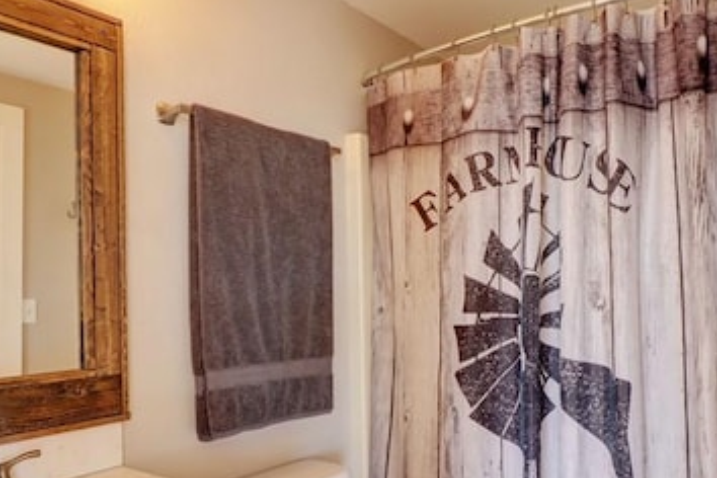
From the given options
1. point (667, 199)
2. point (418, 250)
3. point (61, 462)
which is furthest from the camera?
point (418, 250)

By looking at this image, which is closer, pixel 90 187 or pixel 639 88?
pixel 90 187

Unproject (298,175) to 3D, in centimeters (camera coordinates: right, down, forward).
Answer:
(-18, -18, 178)

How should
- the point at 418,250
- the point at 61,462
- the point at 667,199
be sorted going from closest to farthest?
the point at 61,462, the point at 667,199, the point at 418,250

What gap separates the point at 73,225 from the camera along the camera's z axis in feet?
4.20

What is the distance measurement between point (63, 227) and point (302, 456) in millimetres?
974

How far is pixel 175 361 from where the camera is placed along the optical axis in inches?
57.0

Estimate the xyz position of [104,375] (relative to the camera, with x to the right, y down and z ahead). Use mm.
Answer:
(-574, 311, 1274)

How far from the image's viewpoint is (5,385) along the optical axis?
1.12 m

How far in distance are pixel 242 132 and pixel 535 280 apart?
895 mm

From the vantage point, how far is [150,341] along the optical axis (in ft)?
4.60

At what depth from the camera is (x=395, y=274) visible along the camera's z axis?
1.90 metres

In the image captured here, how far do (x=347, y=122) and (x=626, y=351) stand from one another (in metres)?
1.18

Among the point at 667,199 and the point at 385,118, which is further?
the point at 385,118

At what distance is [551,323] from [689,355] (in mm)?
325

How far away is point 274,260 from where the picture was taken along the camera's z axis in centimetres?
167

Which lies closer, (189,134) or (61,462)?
(61,462)

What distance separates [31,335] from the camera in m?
1.20

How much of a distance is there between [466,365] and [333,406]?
453 millimetres

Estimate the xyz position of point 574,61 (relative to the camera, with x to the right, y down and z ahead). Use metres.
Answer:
(0.56, -0.45, 1.60)

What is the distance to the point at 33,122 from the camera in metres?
1.26

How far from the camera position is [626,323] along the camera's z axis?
1.44 m

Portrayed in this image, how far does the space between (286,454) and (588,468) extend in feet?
2.76
